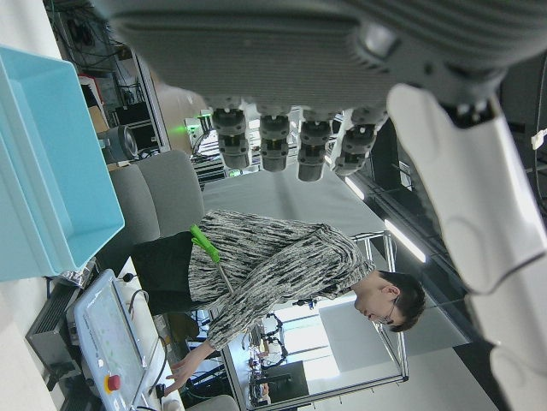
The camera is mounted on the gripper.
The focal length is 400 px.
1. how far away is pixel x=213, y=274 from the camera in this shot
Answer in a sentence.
The camera is 5.2 ft from pixel x=213, y=274.
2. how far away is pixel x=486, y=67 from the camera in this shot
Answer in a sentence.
The camera is 0.2 ft from pixel x=486, y=67.
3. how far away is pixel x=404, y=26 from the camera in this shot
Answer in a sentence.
The camera is 0.2 ft from pixel x=404, y=26.
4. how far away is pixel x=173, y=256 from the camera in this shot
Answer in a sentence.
The camera is 5.2 ft from pixel x=173, y=256.
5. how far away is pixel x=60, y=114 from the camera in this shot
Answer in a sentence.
The camera is 2.4 ft from pixel x=60, y=114.
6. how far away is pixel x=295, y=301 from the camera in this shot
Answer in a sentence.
The camera is 5.2 ft from pixel x=295, y=301.
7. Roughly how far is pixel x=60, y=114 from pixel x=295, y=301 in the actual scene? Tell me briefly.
Around 3.7 ft, point to point.
